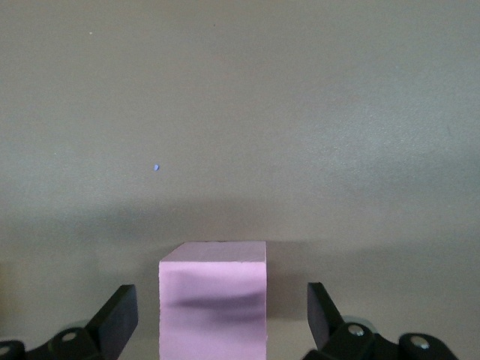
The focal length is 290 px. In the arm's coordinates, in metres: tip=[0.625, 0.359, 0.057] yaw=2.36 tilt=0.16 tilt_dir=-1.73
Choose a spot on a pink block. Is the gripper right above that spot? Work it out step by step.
Pink block: at (212, 281)
Spot straight below the gripper: (223, 285)
Gap right in the picture ≈ -0.006 m
Gap up in the picture ≈ 0.002 m
Picture right, in the arm's axes = (cos(yaw), sin(yaw)) = (cos(2.36), sin(2.36)) = (-0.710, 0.704)
Picture up, in the arm's axes = (-sin(yaw), cos(yaw)) = (-0.704, -0.710)
Move = gap right · picture right + gap up · picture up = -0.006 · (-0.710, 0.704) + 0.002 · (-0.704, -0.710) = (0.003, -0.006) m
Target = tip + move = (0.625, 0.359) + (0.003, -0.006) = (0.628, 0.353) m
Length of the move = √(0.003² + (-0.006)²) = 0.007 m
Lined up (within 0.02 m)? 0.007 < 0.02, so yes
